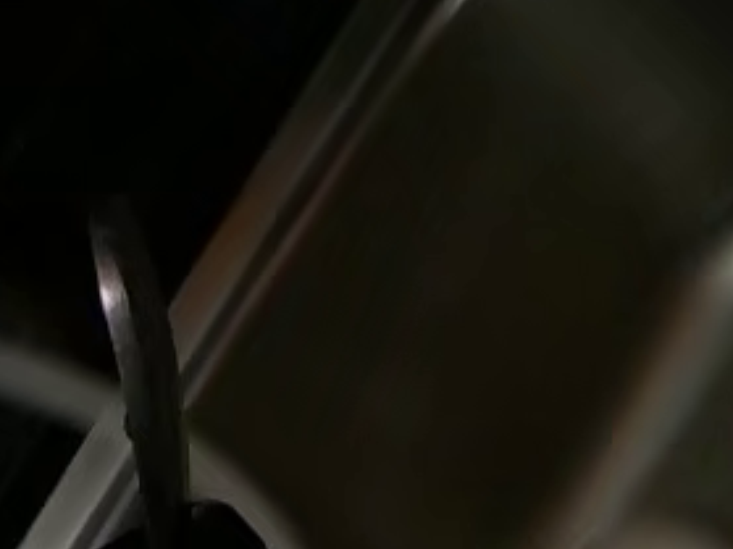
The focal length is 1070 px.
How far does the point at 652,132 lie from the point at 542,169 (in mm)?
43

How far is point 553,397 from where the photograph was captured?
450mm

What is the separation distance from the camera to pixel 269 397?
15.53 inches

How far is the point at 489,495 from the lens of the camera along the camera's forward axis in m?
0.441

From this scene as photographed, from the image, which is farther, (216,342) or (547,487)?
(547,487)

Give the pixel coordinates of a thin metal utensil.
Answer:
(137, 363)

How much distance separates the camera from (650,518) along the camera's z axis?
428 mm

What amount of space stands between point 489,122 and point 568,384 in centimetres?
11.5

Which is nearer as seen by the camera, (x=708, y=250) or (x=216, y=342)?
(x=216, y=342)

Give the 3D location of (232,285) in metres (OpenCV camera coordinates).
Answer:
(-0.049, 0.003, 0.392)

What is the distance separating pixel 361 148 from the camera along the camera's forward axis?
16.11 inches

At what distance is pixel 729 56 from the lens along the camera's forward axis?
0.397m

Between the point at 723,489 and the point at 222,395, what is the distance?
7.76 inches

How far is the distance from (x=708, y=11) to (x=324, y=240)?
153 mm

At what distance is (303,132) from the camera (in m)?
0.411

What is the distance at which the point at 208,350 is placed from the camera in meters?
0.385

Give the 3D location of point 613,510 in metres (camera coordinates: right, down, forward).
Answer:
(0.099, 0.095, 0.431)
